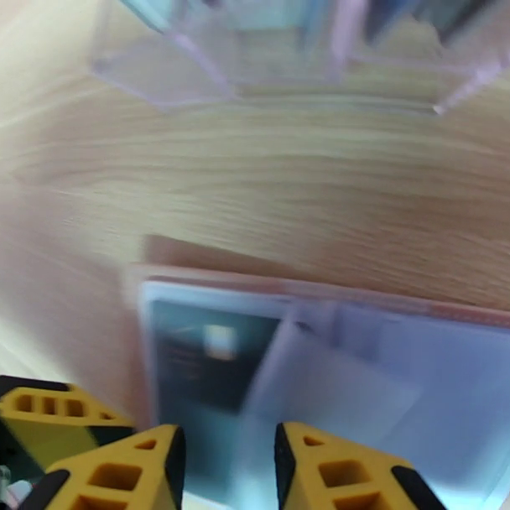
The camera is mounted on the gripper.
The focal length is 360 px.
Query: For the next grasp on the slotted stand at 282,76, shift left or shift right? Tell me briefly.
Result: For the slotted stand at 282,76, it's right.
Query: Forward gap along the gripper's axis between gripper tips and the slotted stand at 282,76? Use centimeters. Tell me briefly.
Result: I'd say 4.9 centimeters.
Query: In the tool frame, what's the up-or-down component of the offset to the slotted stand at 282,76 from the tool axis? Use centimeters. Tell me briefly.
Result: Shift 9.1 centimeters up to line up.
